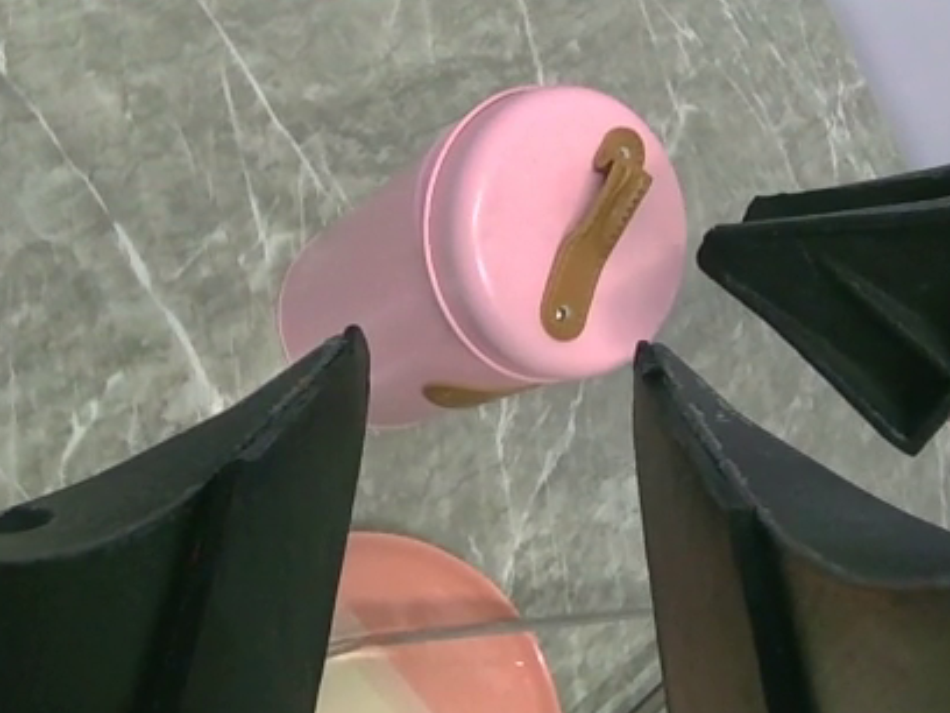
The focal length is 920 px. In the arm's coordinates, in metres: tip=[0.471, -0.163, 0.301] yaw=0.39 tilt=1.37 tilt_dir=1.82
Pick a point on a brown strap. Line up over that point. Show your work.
Brown strap: pixel (580, 257)
Where the gripper would land: (129, 546)
Error right in the picture ~ 0.098 m
Error up in the picture ~ 0.087 m
Picture right, in the arm's axes = (cos(yaw), sin(yaw)) = (cos(0.39), sin(0.39)) = (0.925, 0.380)
Picture up, in the arm's axes = (-sin(yaw), cos(yaw)) = (-0.380, 0.925)
Move = error right * picture right + error up * picture up = 0.098 * (0.925, 0.380) + 0.087 * (-0.380, 0.925) = (0.058, 0.118) m
Goal = tip + move = (0.471, -0.163) + (0.058, 0.118) = (0.529, -0.045) m
Length of the move = sqrt(0.058**2 + 0.118**2) = 0.131 m
Lined up before the move (within 0.02 m)? 0.131 >= 0.02, so no
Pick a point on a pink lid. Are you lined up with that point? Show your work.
Pink lid: pixel (515, 180)
Where the gripper would land: (129, 546)
Error right in the picture ~ 0.068 m
Error up in the picture ~ 0.106 m
Picture right, in the arm's axes = (cos(yaw), sin(yaw)) = (cos(0.39), sin(0.39)) = (0.925, 0.380)
Picture up, in the arm's axes = (-sin(yaw), cos(yaw)) = (-0.380, 0.925)
Move = error right * picture right + error up * picture up = 0.068 * (0.925, 0.380) + 0.106 * (-0.380, 0.925) = (0.023, 0.124) m
Goal = tip + move = (0.471, -0.163) + (0.023, 0.124) = (0.494, -0.039) m
Length of the move = sqrt(0.023**2 + 0.124**2) = 0.126 m
Lined up (within 0.02 m)? 0.126 >= 0.02, so no
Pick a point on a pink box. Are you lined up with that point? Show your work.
Pink box: pixel (515, 262)
Where the gripper would land: (129, 546)
Error right in the picture ~ 0.074 m
Error up in the picture ~ 0.081 m
Picture right, in the arm's axes = (cos(yaw), sin(yaw)) = (cos(0.39), sin(0.39)) = (0.925, 0.380)
Picture up, in the arm's axes = (-sin(yaw), cos(yaw)) = (-0.380, 0.925)
Move = error right * picture right + error up * picture up = 0.074 * (0.925, 0.380) + 0.081 * (-0.380, 0.925) = (0.038, 0.103) m
Goal = tip + move = (0.471, -0.163) + (0.038, 0.103) = (0.509, -0.060) m
Length of the move = sqrt(0.038**2 + 0.103**2) = 0.110 m
Lined up (within 0.02 m)? 0.110 >= 0.02, so no
